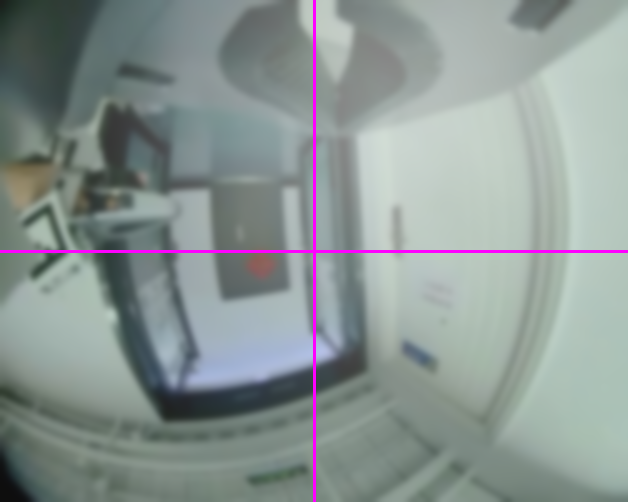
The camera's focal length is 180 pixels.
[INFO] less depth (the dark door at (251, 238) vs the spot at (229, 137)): the spot at (229, 137)
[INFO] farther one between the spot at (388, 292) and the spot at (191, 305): the spot at (191, 305)
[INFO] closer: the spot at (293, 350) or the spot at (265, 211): the spot at (265, 211)
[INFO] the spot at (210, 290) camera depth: 3.49 meters
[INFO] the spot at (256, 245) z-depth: 3.64 meters
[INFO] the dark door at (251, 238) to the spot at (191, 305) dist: 1.87 meters
